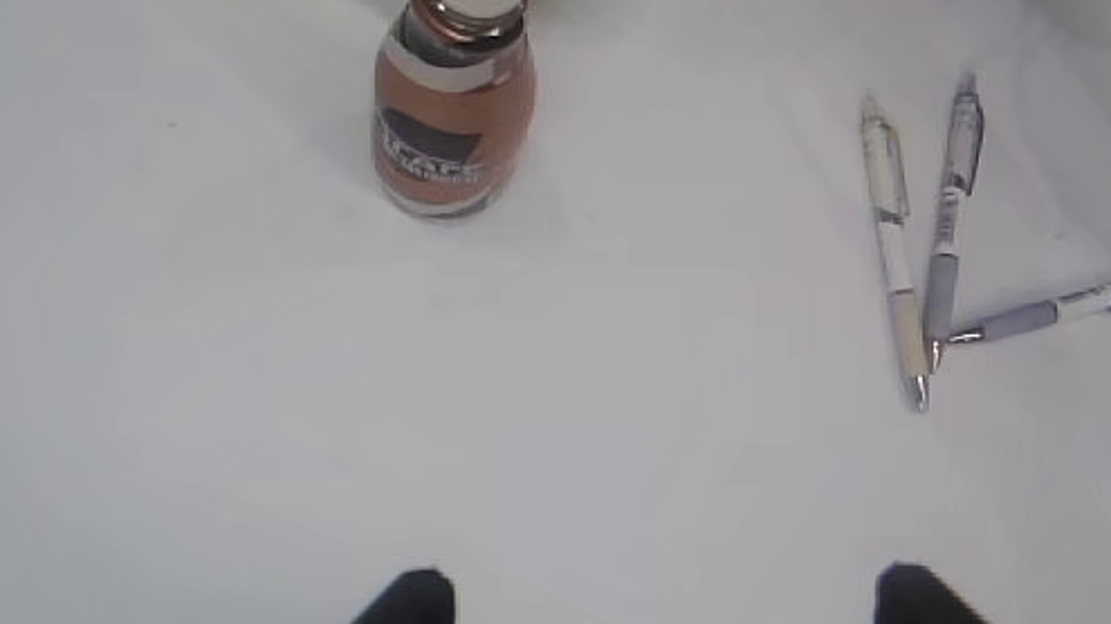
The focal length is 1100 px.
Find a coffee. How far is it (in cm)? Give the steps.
Pixel: (454, 79)
Endpoints: (378, 54), (530, 54)
Size in the image = 530 - 378 = 152 px
Actual size ≈ 5.2 cm
Depth = focal length × actual size / size in the image = 1100 × 5.2 / 152 = 37.6 cm
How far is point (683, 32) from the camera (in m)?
0.505
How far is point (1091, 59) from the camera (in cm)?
55.7
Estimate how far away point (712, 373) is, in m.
0.475
